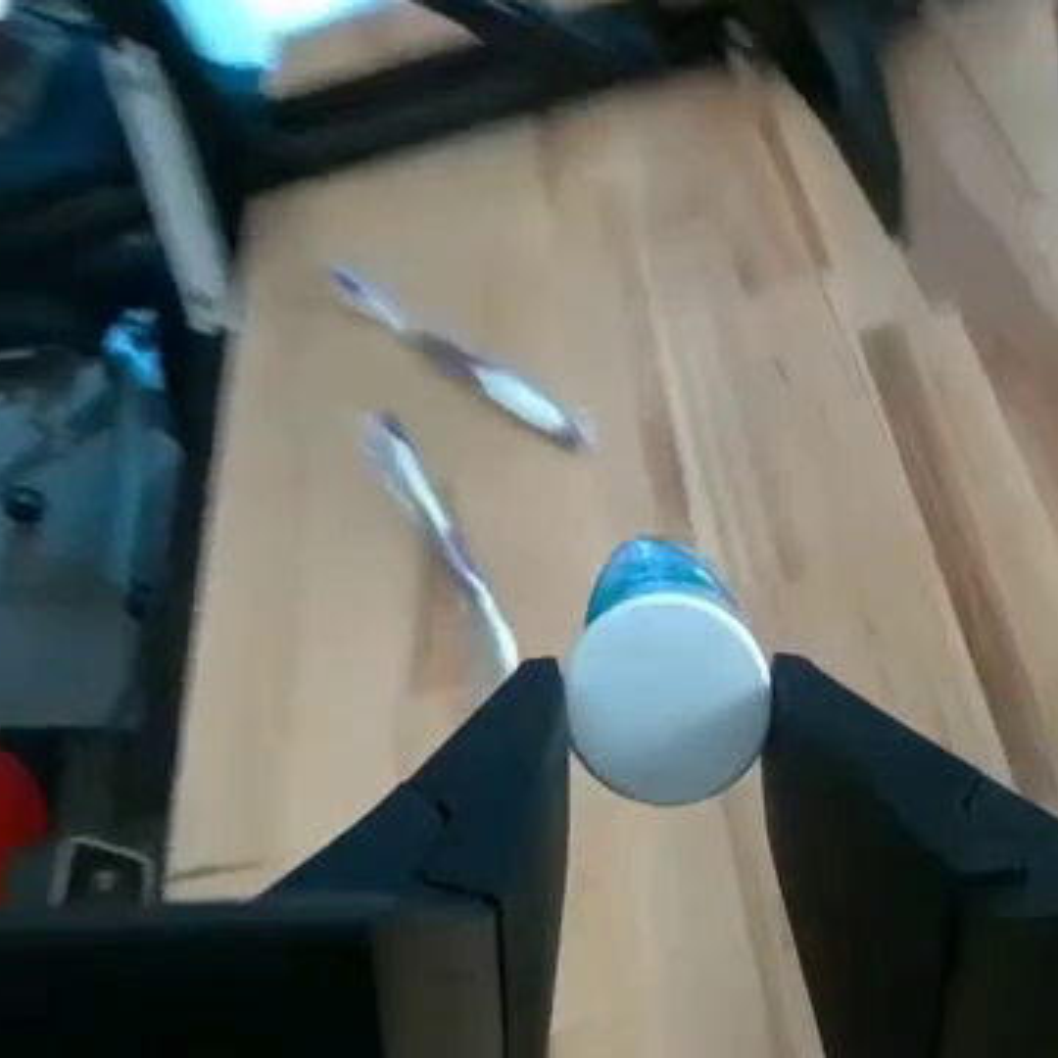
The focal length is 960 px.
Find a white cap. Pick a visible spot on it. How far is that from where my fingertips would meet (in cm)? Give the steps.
Where the fingertips would meet: at (675, 691), depth ~ 10.9 cm
White cap: at (665, 674), depth ~ 10.2 cm
Ahead = object depth - fingertip depth = 10.2 - 10.9 = -0.7 cm
Right of the fingertips ~ -0.2 cm
Down from the fingertips ~ -0.3 cm
Straight-line distance = sqrt(ahead**2 + right**2 + down**2) = sqrt((-0.7)**2 + (-0.2)**2 + (-0.3)**2) = 0.8 cm
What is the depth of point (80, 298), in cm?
68.3
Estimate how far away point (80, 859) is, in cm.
33.6
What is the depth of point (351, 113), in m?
0.591
